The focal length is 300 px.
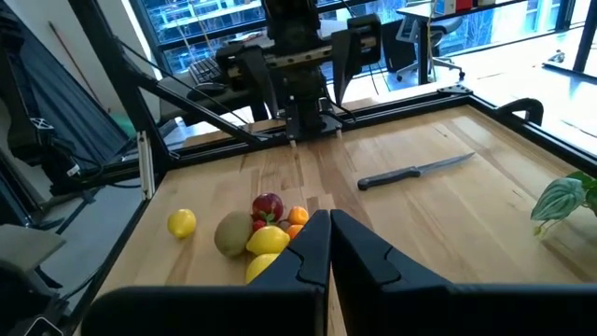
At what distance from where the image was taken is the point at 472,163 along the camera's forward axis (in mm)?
503

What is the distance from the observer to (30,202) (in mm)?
2409

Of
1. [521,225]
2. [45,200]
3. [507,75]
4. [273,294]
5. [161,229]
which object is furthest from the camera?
[507,75]

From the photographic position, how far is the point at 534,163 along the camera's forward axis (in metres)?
0.47

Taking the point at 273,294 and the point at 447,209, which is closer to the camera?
the point at 273,294

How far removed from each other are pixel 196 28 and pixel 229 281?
342.4cm

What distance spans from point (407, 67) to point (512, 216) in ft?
10.14

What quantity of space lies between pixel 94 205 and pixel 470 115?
2.66 metres

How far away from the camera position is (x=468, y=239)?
0.38 metres

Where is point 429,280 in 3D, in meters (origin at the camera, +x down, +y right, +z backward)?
(0.022, 0.024, -0.059)

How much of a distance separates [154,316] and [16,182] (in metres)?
3.20

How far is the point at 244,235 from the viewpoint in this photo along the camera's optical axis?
0.42 m

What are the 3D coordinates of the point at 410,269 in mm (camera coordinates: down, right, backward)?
(21, 22, -63)

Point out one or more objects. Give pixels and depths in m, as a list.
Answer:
- knife (414, 172): 0.502 m

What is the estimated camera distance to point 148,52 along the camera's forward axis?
3.17 metres

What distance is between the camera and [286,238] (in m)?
0.40

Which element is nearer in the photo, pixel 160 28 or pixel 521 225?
pixel 521 225

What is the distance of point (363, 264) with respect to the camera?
0.215 feet
